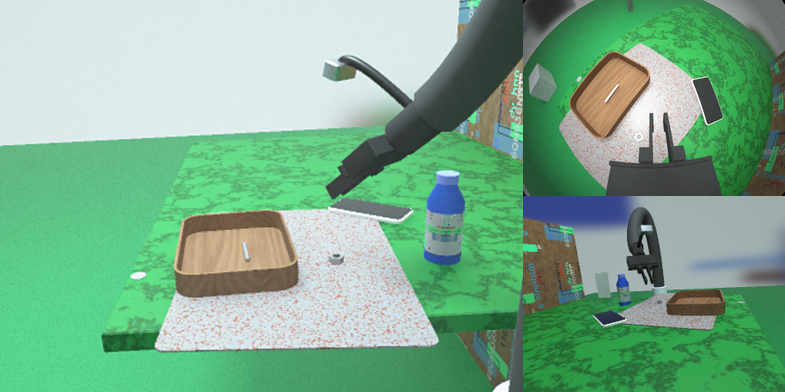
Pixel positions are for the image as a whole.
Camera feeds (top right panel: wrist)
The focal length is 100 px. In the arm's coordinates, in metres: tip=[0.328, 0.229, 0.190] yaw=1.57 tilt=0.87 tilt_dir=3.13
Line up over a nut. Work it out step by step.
Nut: pixel (637, 138)
Going straight down, the gripper lands at: (655, 120)
Offset right in the picture: about -0.047 m
Offset up in the picture: about -0.045 m
Picture right, in the arm's axes = (cos(yaw), sin(yaw)) = (cos(1.57), sin(1.57)) = (0.001, 1.000)
Picture up, in the arm's axes = (-sin(yaw), cos(yaw)) = (-1.000, 0.001)
Move = offset right * picture right + offset up * picture up = -0.047 * (0.001, 1.000) + (-0.045) * (-1.000, 0.001) = (0.045, -0.047) m
Goal = tip + move = (0.328, 0.229) + (0.045, -0.047) = (0.373, 0.182) m
Length of the move = sqrt(0.045^2 + (-0.047)^2) = 0.065 m
Lined up already (within 0.02 m)? 0.065 >= 0.02, so no
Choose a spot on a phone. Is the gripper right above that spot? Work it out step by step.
Phone: pixel (707, 100)
Going straight down, the gripper lands at: (655, 120)
Offset right in the picture: about 0.153 m
Offset up in the picture: about 0.049 m
Picture right, in the arm's axes = (cos(yaw), sin(yaw)) = (cos(1.57), sin(1.57)) = (0.001, 1.000)
Picture up, in the arm's axes = (-sin(yaw), cos(yaw)) = (-1.000, 0.001)
Move = offset right * picture right + offset up * picture up = 0.153 * (0.001, 1.000) + 0.049 * (-1.000, 0.001) = (-0.049, 0.153) m
Goal = tip + move = (0.328, 0.229) + (-0.049, 0.153) = (0.279, 0.382) m
Length of the move = sqrt((-0.049)^2 + 0.153^2) = 0.161 m
Lined up (within 0.02 m)? 0.161 >= 0.02, so no
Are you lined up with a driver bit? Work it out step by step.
Driver bit: pixel (612, 93)
Going straight down, the gripper lands at: (655, 120)
Offset right in the picture: about -0.120 m
Offset up in the picture: about 0.073 m
Picture right, in the arm's axes = (cos(yaw), sin(yaw)) = (cos(1.57), sin(1.57)) = (0.001, 1.000)
Picture up, in the arm's axes = (-sin(yaw), cos(yaw)) = (-1.000, 0.001)
Move = offset right * picture right + offset up * picture up = -0.120 * (0.001, 1.000) + 0.073 * (-1.000, 0.001) = (-0.073, -0.120) m
Goal = tip + move = (0.328, 0.229) + (-0.073, -0.120) = (0.255, 0.109) m
Length of the move = sqrt((-0.073)^2 + (-0.120)^2) = 0.140 m
Lined up (within 0.02 m)? 0.140 >= 0.02, so no
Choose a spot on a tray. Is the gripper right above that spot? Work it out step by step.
Tray: pixel (601, 88)
Going straight down, the gripper lands at: (655, 120)
Offset right in the picture: about -0.162 m
Offset up in the picture: about 0.093 m
Picture right, in the arm's axes = (cos(yaw), sin(yaw)) = (cos(1.57), sin(1.57)) = (0.001, 1.000)
Picture up, in the arm's axes = (-sin(yaw), cos(yaw)) = (-1.000, 0.001)
Move = offset right * picture right + offset up * picture up = -0.162 * (0.001, 1.000) + 0.093 * (-1.000, 0.001) = (-0.093, -0.162) m
Goal = tip + move = (0.328, 0.229) + (-0.093, -0.162) = (0.235, 0.067) m
Length of the move = sqrt((-0.093)^2 + (-0.162)^2) = 0.187 m
Lined up (within 0.02 m)? 0.187 >= 0.02, so no
